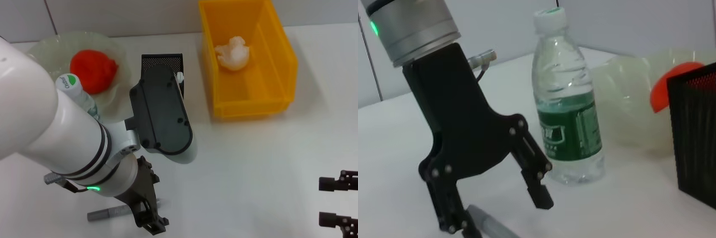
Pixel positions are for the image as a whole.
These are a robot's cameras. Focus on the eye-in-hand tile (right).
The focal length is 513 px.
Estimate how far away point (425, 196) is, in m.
0.58
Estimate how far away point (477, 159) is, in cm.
38.1
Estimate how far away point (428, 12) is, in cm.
36.8
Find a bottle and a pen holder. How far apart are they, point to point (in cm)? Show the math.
Bottle: pixel (568, 115), depth ≈ 51.2 cm
Pen holder: pixel (706, 123), depth ≈ 42.4 cm
Difference in the image plane ≈ 9.6 cm
Depth difference = 51.2 - 42.4 = 8.8 cm
Total distance = √(difference in the image plane² + depth difference²) = √(9.6² + 8.8²) = 13.0 cm
